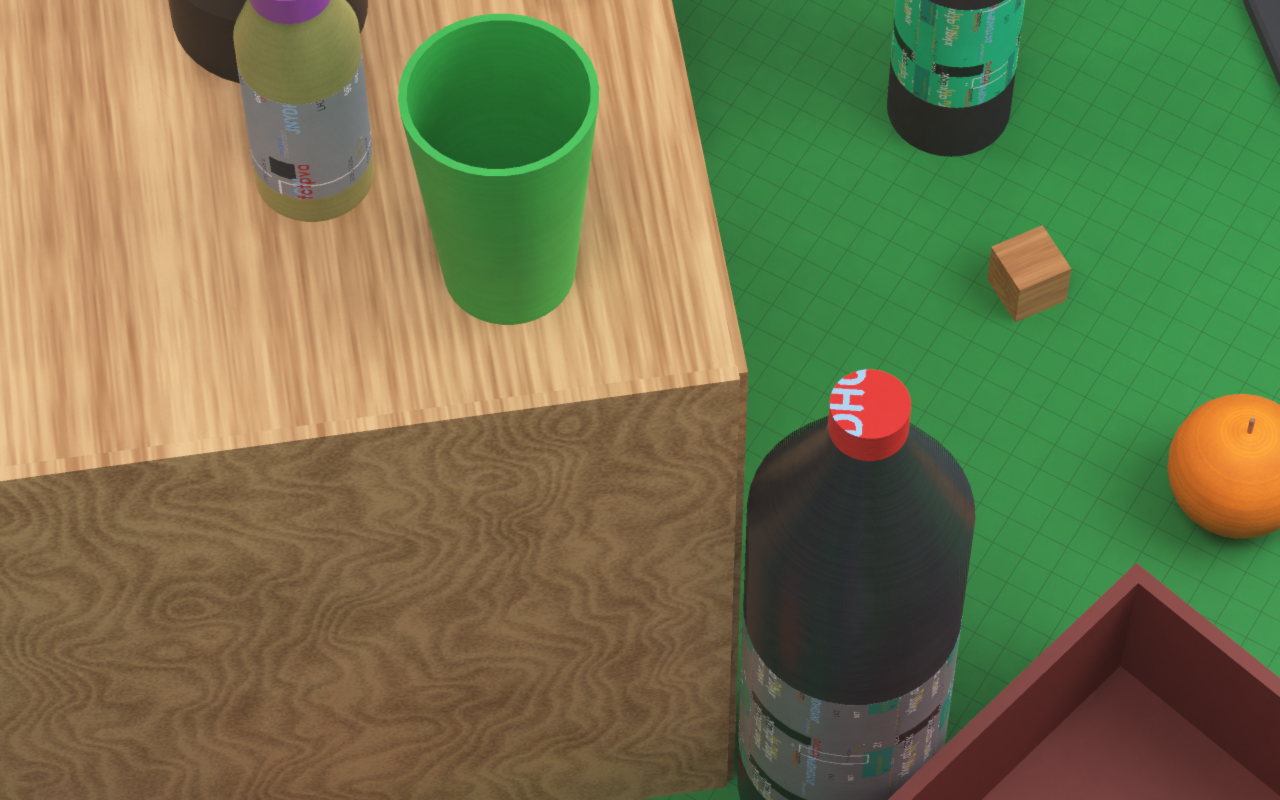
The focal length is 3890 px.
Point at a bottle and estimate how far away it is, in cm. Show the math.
Position in the image: (851, 601)
Opposite edges: (744, 582), (965, 590)
Apparent size = sqrt((965 - 744)^2 + (590 - 582)^2) = 221 px
Actual size ≈ 8.7 cm
Distance from the camera = focal length * actual size / apparent size = 3890 * 8.7 / 221 = 153.1 cm
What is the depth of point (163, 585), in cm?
147.0
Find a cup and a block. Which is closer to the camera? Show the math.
Cup: pixel (502, 121), depth ≈ 140.2 cm
Block: pixel (1029, 273), depth ≈ 180.2 cm
Comparison: 140.2 < 180.2
Closer: cup
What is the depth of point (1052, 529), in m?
1.762
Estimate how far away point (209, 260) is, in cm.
143.9
